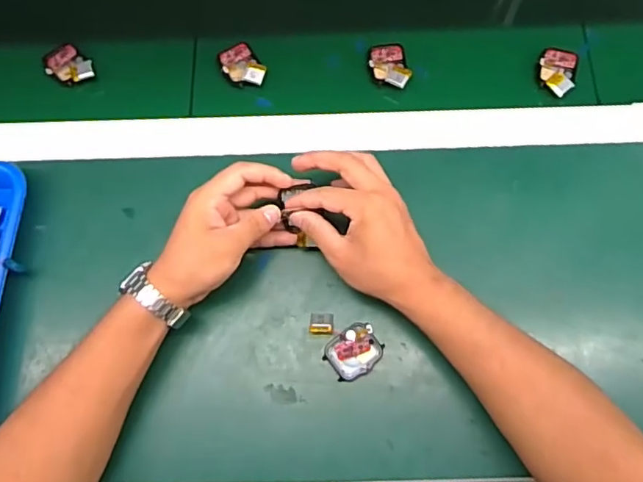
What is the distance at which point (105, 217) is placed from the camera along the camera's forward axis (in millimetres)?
518

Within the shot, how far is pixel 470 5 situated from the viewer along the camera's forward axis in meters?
1.097

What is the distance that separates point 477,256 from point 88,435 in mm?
350

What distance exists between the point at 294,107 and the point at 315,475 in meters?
0.340

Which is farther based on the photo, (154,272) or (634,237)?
(634,237)

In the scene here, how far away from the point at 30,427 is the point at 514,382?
1.163 feet

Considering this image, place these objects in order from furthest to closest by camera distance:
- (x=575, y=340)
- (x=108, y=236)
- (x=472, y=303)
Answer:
1. (x=108, y=236)
2. (x=575, y=340)
3. (x=472, y=303)

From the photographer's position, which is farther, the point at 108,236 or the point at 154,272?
the point at 108,236

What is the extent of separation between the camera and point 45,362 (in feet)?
1.540

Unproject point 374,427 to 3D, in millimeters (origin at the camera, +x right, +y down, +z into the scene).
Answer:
(44, 155, 440)

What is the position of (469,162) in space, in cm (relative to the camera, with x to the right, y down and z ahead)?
(14.3, -7.5, 50.8)

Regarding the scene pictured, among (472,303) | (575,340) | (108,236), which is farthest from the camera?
(108,236)

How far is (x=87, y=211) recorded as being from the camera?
20.33 inches

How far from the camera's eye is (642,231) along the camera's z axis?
471 millimetres

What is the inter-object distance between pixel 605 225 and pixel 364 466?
30.2 centimetres

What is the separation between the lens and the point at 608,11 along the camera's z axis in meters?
0.776

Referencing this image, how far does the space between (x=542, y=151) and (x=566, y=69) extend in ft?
0.314

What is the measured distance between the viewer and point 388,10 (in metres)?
1.197

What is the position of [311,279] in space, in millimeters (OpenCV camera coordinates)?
(-9, 35, 480)

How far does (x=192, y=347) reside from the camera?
0.461 m

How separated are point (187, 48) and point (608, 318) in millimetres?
482

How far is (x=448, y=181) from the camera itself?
50.6 cm

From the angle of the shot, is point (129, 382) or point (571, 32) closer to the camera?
point (129, 382)
